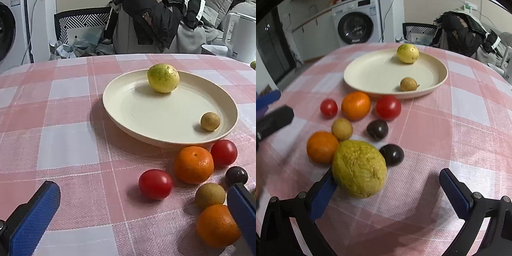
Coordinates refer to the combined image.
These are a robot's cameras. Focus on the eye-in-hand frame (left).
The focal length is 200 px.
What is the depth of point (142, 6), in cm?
99.2
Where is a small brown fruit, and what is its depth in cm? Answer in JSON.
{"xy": [210, 121], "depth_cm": 25.3}
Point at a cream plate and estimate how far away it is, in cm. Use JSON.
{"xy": [135, 113], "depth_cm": 28.8}
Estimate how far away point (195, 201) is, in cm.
18.4
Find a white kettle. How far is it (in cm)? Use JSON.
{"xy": [244, 37], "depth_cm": 77.4}
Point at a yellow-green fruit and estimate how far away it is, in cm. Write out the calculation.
Location: (163, 78)
Endpoints: (147, 78), (179, 78)
Size in the image = 179 - 147 = 32 px
Actual size: about 5.4 cm
Distance from the camera = focal length * actual size / size in the image = 200 * 5.4 / 32 = 33.8 cm
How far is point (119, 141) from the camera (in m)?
0.248
